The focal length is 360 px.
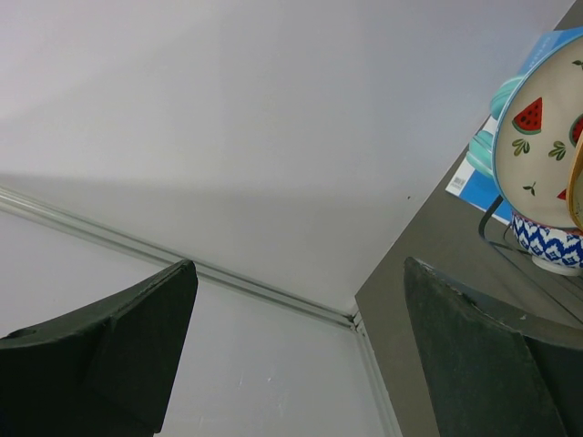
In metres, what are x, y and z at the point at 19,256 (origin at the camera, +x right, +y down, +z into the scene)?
(-0.469, 0.063, 0.597)

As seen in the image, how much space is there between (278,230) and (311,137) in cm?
21.1

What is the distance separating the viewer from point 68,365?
0.068 metres

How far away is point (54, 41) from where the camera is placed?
0.567 m

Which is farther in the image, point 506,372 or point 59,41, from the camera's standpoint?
point 59,41

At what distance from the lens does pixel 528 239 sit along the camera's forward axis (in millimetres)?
365

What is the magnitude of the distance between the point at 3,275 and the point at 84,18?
16.73 inches

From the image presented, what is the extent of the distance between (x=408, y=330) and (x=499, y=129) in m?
0.420

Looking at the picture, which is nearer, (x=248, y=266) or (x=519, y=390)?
(x=519, y=390)

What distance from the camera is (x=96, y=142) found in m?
0.647

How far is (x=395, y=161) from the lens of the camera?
71.5 cm

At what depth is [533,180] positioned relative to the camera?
1.242 ft

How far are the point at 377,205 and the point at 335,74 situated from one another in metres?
0.282

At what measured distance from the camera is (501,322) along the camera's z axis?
0.080 metres

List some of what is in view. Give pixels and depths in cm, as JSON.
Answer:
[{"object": "small patterned bowl", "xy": [549, 246], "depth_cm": 34.7}]

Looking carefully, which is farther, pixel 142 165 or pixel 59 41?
pixel 142 165

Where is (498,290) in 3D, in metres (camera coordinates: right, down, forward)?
(0.295, 0.105, 0.514)

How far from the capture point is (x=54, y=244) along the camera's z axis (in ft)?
2.145
